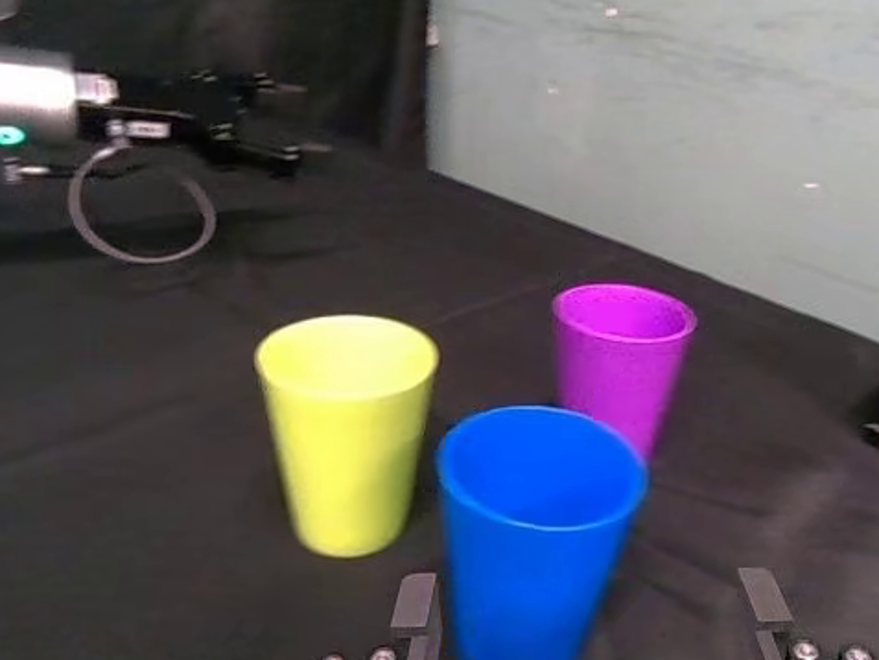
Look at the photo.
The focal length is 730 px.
1. In the real world, how wide is the yellow-green cup at pixel (343, 378), in centimetres?
5.3 cm
2. How long is the yellow-green cup at pixel (343, 378) in actual size, in centimetres?
9.5 cm
3. What's farther from the viewpoint: the blue cup at pixel (544, 485) or the purple cup at pixel (597, 375)?
The purple cup
